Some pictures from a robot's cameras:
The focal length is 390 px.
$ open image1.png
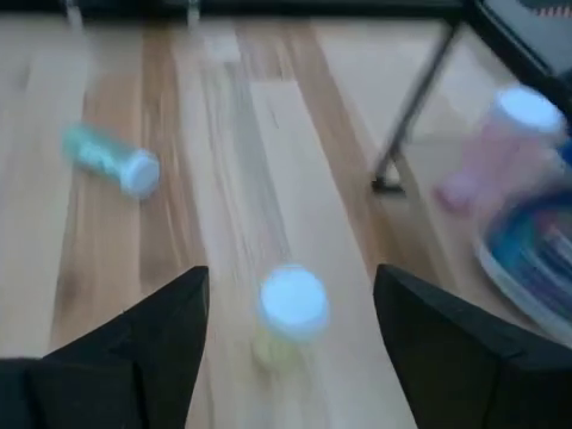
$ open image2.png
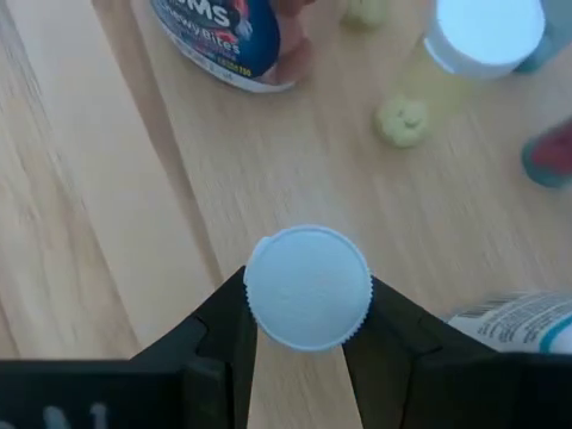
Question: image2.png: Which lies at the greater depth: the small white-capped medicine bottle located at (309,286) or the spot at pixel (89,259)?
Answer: spot at pixel (89,259)

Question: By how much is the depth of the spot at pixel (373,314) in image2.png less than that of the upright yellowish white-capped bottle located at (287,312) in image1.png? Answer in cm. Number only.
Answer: 6.6

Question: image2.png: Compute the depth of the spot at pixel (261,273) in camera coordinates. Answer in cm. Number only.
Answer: 8.6

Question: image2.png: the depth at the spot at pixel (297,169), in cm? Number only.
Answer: 15.3

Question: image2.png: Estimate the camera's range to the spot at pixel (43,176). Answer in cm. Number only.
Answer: 19.2

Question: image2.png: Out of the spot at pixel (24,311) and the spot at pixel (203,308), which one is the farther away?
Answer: spot at pixel (24,311)

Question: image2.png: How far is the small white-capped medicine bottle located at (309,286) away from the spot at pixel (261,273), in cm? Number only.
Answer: 1.1

